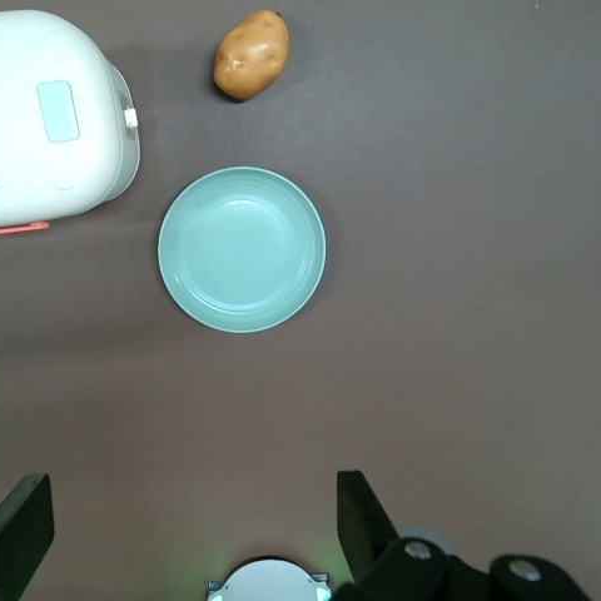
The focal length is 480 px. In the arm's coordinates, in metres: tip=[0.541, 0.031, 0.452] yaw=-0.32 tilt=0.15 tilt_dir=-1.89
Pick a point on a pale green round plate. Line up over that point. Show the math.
Pale green round plate: at (242, 249)
Going straight down, the gripper lands at: (222, 244)
Error right in the image ≈ 0.023 m
Error up in the image ≈ -0.007 m
Image right, in the arm's axes = (cos(yaw), sin(yaw)) = (cos(-0.32), sin(-0.32)) = (0.949, -0.315)
Image up, in the arm's axes = (-sin(yaw), cos(yaw)) = (0.315, 0.949)
Move = error right × image right + error up × image up = 0.023 × (0.949, -0.315) + (-0.007) × (0.315, 0.949) = (0.020, -0.014) m
New position = tip + move = (0.541, 0.031) + (0.020, -0.014) = (0.561, 0.017) m
Distance to move = √(0.020² + (-0.014)²) = 0.024 m
Lined up already (within 0.02 m)? 0.024 ≥ 0.02, so no
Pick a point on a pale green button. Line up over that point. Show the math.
Pale green button: at (55, 97)
Going straight down, the gripper lands at: (222, 244)
Error right in the image ≈ -0.125 m
Error up in the image ≈ 0.147 m
Image right, in the arm's axes = (cos(yaw), sin(yaw)) = (cos(-0.32), sin(-0.32)) = (0.949, -0.315)
Image up, in the arm's axes = (-sin(yaw), cos(yaw)) = (0.315, 0.949)
Move = error right × image right + error up × image up = -0.125 × (0.949, -0.315) + 0.147 × (0.315, 0.949) = (-0.072, 0.179) m
New position = tip + move = (0.541, 0.031) + (-0.072, 0.179) = (0.469, 0.210) m
Distance to move = √((-0.072)² + 0.179²) = 0.193 m
Lined up already (within 0.02 m)? 0.193 ≥ 0.02, so no
